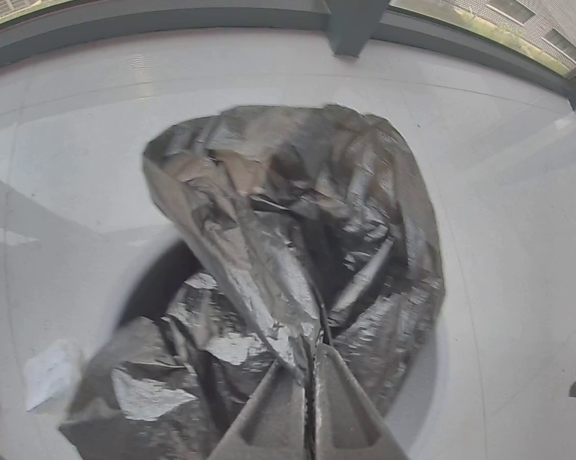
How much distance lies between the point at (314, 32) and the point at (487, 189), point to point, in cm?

55 cm

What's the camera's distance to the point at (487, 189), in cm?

52 cm

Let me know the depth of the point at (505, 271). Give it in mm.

491 mm

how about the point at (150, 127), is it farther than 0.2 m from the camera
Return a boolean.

True

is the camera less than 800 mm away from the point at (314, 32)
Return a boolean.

True

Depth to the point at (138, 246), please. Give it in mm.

351 mm

